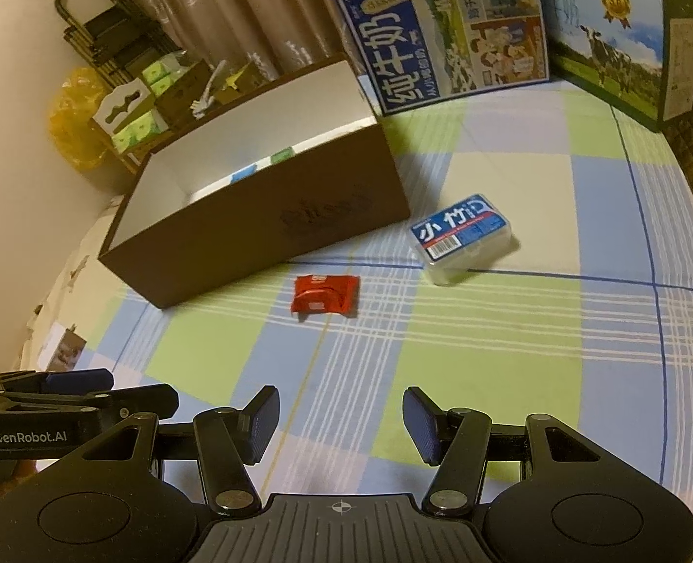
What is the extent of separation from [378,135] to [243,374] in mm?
254

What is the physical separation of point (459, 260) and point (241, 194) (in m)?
0.206

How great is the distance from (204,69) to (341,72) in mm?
1167

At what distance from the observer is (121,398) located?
0.473 ft

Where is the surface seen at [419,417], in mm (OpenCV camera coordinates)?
(24, 44, 112)

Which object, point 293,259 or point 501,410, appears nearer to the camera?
point 501,410

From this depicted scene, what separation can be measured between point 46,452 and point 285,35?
1.868 m

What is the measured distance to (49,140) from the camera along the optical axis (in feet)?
4.008

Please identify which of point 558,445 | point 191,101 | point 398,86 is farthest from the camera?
point 191,101

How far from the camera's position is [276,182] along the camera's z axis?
0.321 metres

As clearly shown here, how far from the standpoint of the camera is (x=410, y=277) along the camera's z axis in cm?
33.9

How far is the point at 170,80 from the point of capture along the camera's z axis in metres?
1.269

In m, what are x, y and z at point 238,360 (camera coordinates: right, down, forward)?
(-0.109, 0.079, 0.350)

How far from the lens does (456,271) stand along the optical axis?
310mm

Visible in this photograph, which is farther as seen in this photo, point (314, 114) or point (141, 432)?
point (314, 114)

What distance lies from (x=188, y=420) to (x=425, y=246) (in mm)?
284

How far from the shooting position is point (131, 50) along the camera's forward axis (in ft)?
4.683

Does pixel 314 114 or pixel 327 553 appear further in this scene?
pixel 314 114

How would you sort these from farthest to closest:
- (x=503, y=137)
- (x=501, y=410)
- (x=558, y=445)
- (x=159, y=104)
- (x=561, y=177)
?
(x=159, y=104), (x=503, y=137), (x=561, y=177), (x=501, y=410), (x=558, y=445)

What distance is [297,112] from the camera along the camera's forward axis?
1.669 feet

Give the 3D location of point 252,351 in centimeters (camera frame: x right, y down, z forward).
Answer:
(-9.3, 6.9, 35.1)

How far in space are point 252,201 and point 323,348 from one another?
0.503ft

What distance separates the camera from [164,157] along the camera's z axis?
0.523m
